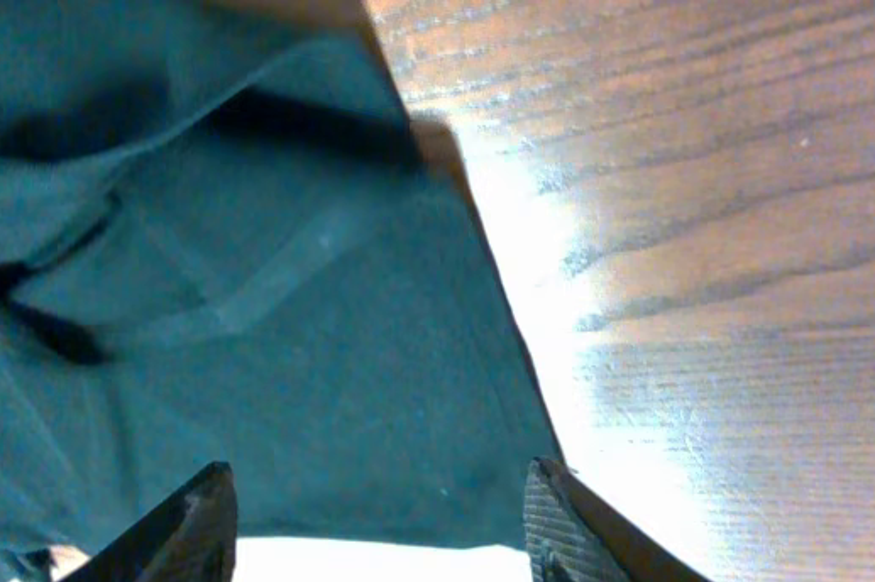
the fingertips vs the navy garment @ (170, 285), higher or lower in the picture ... lower
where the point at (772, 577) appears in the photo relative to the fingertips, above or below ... below
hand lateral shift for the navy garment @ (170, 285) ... 0.085 m to the left
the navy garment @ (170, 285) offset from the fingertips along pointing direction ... 0.133 m
